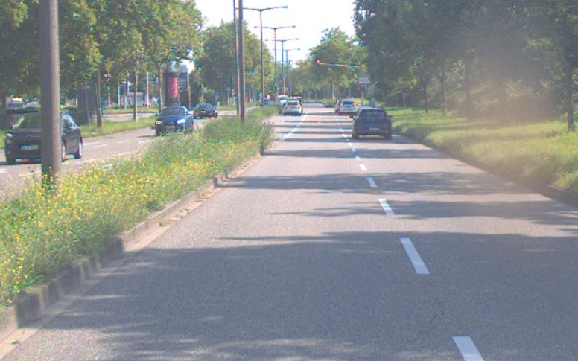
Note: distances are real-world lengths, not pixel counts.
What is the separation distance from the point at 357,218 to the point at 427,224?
1.24m

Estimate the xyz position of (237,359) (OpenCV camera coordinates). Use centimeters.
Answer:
(-31, 103, 741)

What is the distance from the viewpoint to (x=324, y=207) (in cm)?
1806

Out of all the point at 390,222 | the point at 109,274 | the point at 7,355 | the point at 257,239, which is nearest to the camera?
the point at 7,355

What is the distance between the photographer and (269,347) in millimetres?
7743

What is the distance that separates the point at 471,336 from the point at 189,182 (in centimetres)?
1144

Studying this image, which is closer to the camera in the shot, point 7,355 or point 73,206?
point 7,355

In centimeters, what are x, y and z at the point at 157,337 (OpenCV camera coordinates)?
(-87, 99, 817)

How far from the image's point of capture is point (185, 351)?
7638 millimetres

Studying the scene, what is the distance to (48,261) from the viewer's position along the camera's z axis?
9586 millimetres

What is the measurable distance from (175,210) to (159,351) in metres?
9.32

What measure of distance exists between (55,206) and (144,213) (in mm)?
2900

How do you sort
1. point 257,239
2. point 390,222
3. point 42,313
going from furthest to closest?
point 390,222
point 257,239
point 42,313

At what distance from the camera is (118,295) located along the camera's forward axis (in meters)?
9.83

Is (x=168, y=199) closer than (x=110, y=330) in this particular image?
No

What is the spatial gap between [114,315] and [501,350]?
118 inches

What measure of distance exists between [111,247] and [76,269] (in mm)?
1495

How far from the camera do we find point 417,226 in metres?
15.3

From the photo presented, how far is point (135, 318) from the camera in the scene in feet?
28.8

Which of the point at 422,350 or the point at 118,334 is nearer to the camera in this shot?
the point at 422,350

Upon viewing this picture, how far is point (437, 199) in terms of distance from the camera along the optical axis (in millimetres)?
19859

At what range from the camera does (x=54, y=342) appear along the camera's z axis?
7.99 m

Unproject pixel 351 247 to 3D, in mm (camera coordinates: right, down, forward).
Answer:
(681, 692, 13106)
